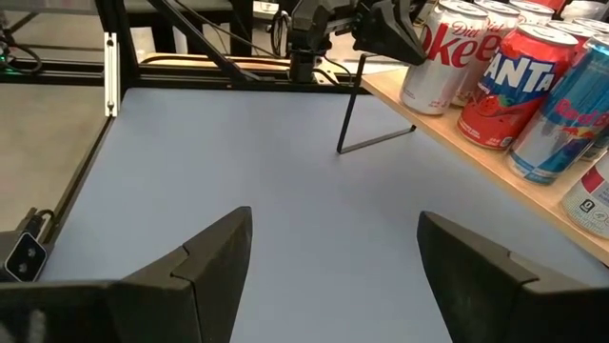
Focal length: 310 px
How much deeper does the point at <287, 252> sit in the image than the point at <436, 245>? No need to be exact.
30 cm.
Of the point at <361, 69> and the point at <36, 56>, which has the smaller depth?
The point at <361, 69>.
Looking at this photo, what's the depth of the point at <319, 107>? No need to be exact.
68 cm.
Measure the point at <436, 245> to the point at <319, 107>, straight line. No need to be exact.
61 cm.
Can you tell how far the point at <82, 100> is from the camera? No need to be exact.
57 cm.
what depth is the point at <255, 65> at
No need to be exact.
77 cm.
